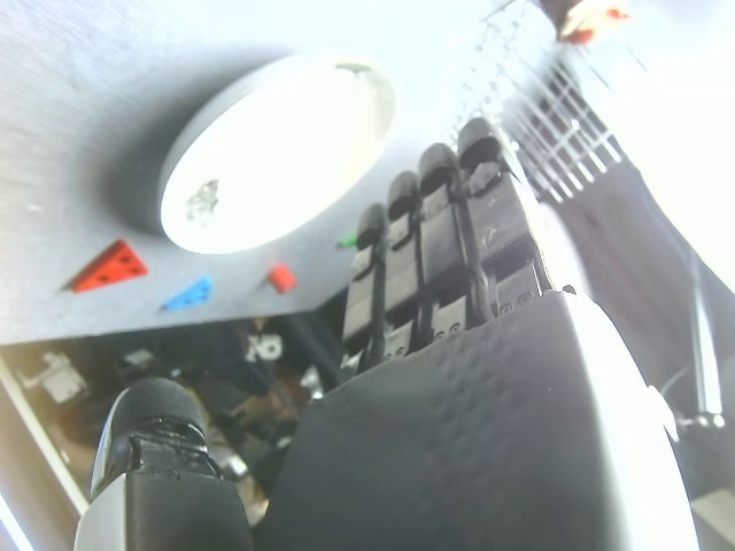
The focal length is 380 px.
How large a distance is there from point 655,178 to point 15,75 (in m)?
0.61

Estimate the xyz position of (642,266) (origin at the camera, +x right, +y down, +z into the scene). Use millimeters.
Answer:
(572, -61, 864)

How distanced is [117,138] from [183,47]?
0.191ft

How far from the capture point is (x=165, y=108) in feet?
0.63

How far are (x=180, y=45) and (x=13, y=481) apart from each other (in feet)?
1.78

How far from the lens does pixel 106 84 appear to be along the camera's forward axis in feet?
0.53

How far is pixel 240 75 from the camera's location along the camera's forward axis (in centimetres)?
20.5

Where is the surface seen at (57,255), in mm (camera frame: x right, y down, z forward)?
(-209, -24, 232)

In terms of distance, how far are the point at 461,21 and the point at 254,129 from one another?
0.18m

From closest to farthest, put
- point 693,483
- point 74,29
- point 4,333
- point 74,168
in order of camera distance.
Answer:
point 74,29
point 74,168
point 4,333
point 693,483

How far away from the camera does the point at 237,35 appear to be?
182mm

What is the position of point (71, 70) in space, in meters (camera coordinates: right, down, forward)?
(-0.129, -0.089, 0.147)

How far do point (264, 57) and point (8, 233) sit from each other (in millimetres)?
165

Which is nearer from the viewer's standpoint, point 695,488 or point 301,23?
point 301,23

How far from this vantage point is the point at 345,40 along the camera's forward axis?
0.762ft

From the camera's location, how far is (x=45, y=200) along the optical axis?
0.19 m

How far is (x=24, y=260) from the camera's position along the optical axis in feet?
0.71

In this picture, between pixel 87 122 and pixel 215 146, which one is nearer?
pixel 87 122

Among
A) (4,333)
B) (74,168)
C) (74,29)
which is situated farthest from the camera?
(4,333)

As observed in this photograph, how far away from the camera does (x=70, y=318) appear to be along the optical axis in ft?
0.99

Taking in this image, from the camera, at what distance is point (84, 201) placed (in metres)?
0.21

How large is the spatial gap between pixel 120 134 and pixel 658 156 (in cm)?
55.9

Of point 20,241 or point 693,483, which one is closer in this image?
point 20,241
